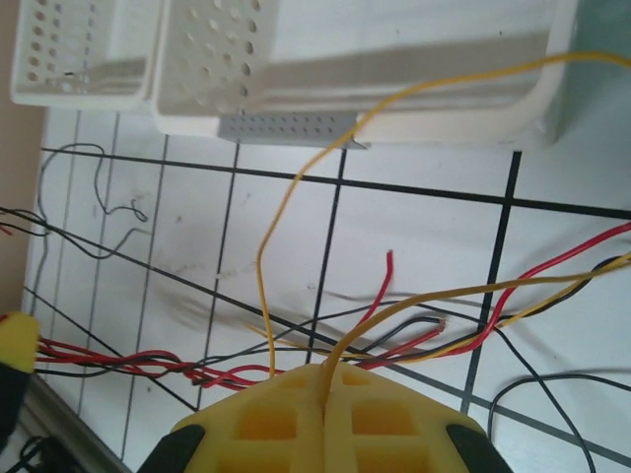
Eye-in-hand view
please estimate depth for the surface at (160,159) Its depth is about 14 inches.
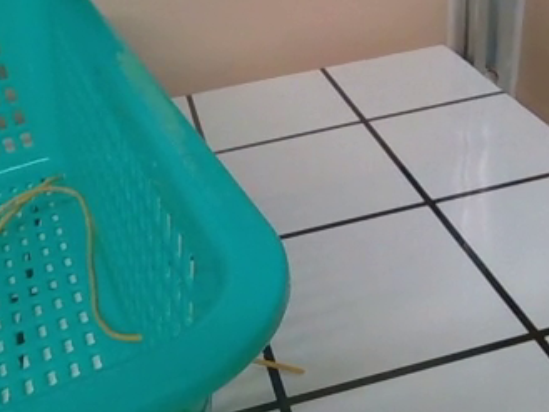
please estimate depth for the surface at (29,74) Its depth is about 15 inches.
